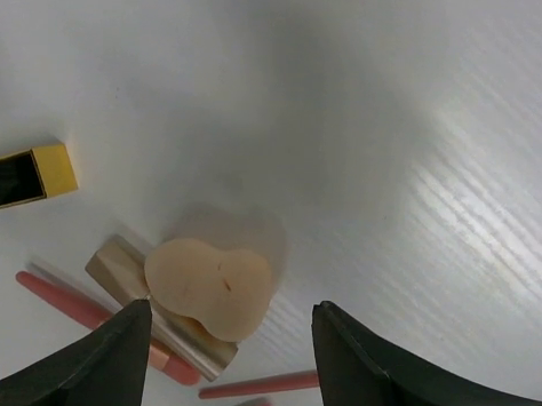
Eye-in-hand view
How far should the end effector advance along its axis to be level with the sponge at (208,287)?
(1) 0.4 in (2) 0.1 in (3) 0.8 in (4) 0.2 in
(3) 0.8 in
